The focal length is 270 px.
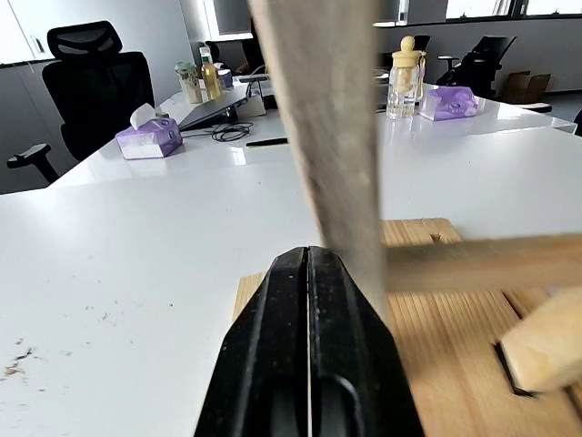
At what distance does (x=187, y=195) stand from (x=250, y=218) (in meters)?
0.148

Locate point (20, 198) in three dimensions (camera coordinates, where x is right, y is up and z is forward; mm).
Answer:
(-518, 69, 506)

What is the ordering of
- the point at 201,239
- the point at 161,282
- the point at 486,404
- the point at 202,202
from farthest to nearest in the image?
the point at 202,202, the point at 201,239, the point at 161,282, the point at 486,404

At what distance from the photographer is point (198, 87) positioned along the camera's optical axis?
44.51 inches

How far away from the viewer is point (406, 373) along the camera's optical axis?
179 mm

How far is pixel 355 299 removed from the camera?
66mm

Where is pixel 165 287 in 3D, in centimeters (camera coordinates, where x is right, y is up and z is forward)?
(-14.4, -5.4, 29.5)

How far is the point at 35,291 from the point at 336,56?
395 mm

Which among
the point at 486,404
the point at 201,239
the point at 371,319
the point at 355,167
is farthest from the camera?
the point at 201,239

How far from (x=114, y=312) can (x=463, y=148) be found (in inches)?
25.26

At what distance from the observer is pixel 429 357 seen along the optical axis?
0.187 m

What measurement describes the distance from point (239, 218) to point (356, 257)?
318mm

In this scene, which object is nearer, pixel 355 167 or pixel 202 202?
pixel 355 167

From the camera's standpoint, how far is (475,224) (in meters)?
0.352

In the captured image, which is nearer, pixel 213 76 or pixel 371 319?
pixel 371 319

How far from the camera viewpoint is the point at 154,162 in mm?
619

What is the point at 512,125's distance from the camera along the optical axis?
666 mm

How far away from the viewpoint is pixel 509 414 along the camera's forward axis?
15.7cm

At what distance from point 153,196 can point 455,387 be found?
494mm

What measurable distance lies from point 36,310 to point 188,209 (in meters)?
0.212

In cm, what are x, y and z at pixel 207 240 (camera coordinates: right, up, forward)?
(-12.2, -0.6, 35.9)

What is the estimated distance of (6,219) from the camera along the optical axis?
44.2 centimetres

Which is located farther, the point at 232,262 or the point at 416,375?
the point at 232,262
